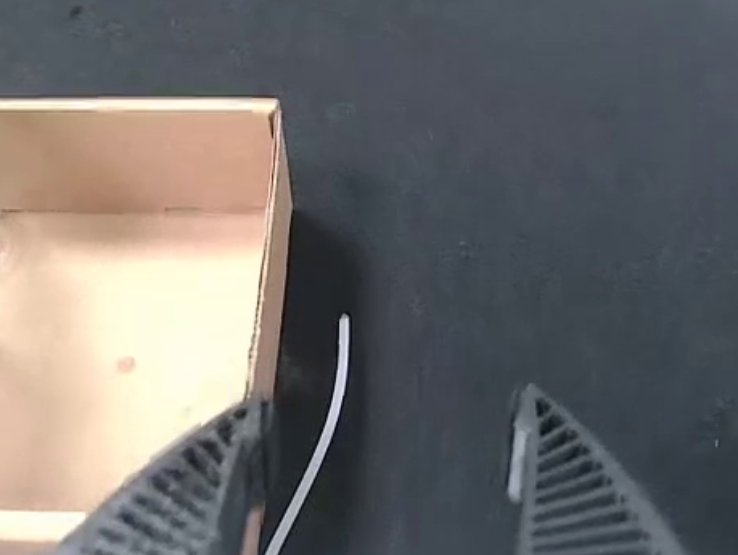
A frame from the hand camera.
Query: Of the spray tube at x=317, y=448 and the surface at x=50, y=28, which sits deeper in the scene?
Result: the surface at x=50, y=28
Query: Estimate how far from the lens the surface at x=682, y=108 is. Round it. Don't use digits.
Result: thirty-eight centimetres
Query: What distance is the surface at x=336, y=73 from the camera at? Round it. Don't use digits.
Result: forty-one centimetres
